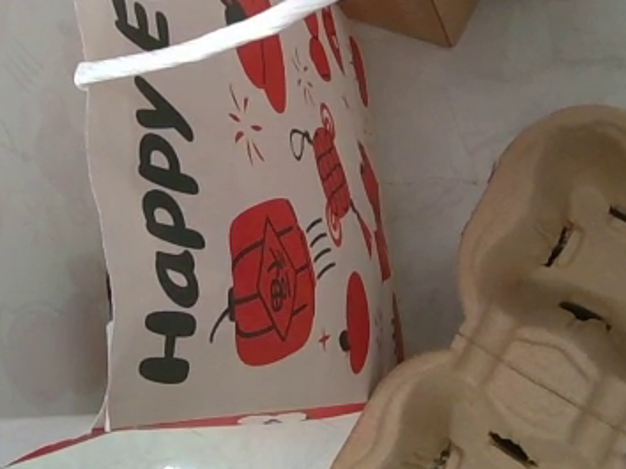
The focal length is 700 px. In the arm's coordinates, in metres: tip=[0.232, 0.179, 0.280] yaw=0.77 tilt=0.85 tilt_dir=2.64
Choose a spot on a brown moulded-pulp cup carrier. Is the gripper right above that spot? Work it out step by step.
Brown moulded-pulp cup carrier: at (559, 342)
Where the gripper would land: (492, 418)
Gap right in the image ≈ 0.028 m
Gap up in the image ≈ 0.026 m
Image right, in the arm's axes = (cos(yaw), sin(yaw)) = (cos(0.77), sin(0.77)) = (0.718, 0.696)
Image up, in the arm's axes = (-sin(yaw), cos(yaw)) = (-0.696, 0.718)
Move = gap right * image right + gap up * image up = 0.028 * (0.718, 0.696) + 0.026 * (-0.696, 0.718) = (0.002, 0.038) m
Target = tip + move = (0.232, 0.179) + (0.002, 0.038) = (0.234, 0.217) m
Length of the move = sqrt(0.002^2 + 0.038^2) = 0.038 m
Lined up (within 0.02 m)? 0.038 >= 0.02, so no
